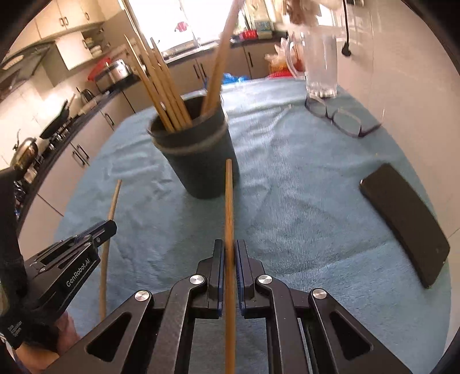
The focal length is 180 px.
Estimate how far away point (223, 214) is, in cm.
19.4
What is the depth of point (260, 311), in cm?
6.5
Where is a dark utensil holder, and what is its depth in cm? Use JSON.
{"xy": [197, 152], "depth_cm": 15.4}
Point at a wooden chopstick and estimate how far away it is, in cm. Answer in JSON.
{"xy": [211, 100], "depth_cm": 14.4}
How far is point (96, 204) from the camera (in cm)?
26.9
